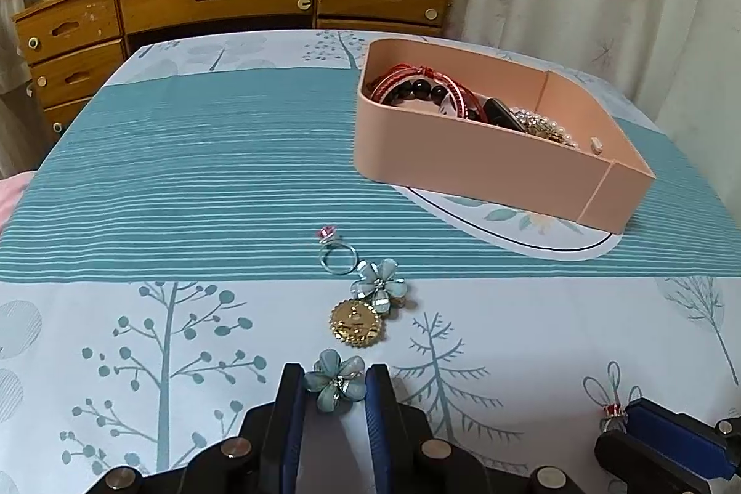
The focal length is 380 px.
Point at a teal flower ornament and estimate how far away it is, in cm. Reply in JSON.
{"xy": [339, 379], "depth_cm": 12.9}
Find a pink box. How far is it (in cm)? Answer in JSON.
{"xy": [404, 146], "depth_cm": 17.8}
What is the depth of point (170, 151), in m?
0.213
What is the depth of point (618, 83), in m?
0.403
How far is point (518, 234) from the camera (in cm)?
18.2
